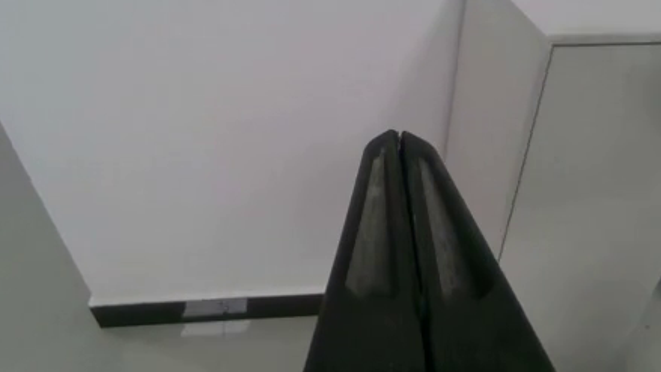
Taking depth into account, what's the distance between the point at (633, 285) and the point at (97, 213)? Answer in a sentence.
It's about 0.803 meters.
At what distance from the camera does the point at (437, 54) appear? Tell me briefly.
About 0.663 meters from the camera.
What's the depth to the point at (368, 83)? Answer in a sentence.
The depth is 0.687 meters.
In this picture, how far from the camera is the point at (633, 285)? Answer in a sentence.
The camera is 0.616 meters from the point at (633, 285).
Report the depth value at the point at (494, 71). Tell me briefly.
Estimated at 0.525 meters.
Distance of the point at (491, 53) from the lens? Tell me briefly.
Estimated at 0.532 meters.
